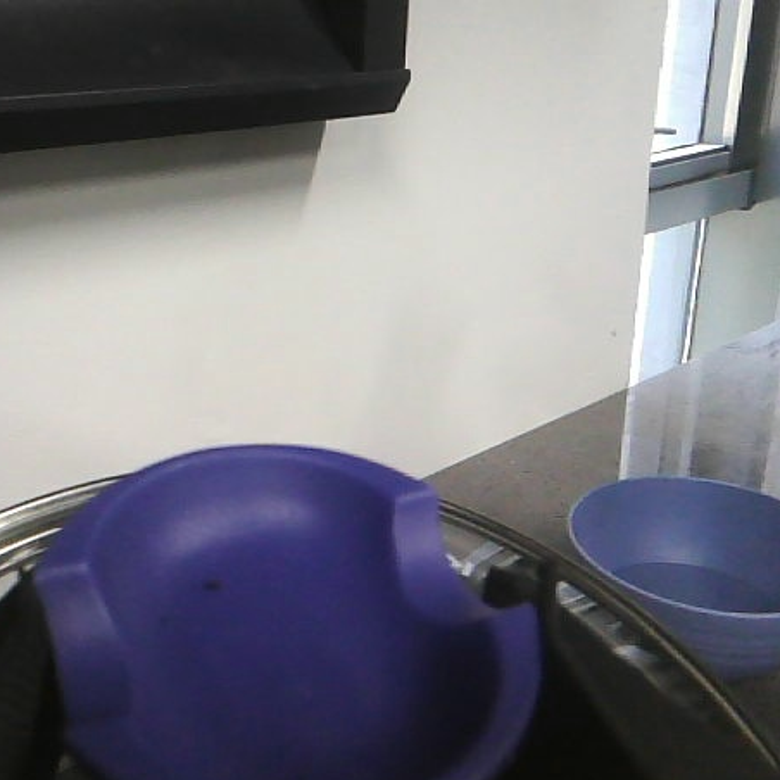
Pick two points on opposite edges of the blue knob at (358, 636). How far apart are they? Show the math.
Actual span ≈ 5.5 cm
Opposite edges: (52, 636), (539, 636)
Span in pixels = 539 - 52 = 487 px
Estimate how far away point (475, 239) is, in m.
0.636
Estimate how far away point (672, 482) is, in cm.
56.2
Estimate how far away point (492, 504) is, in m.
0.655
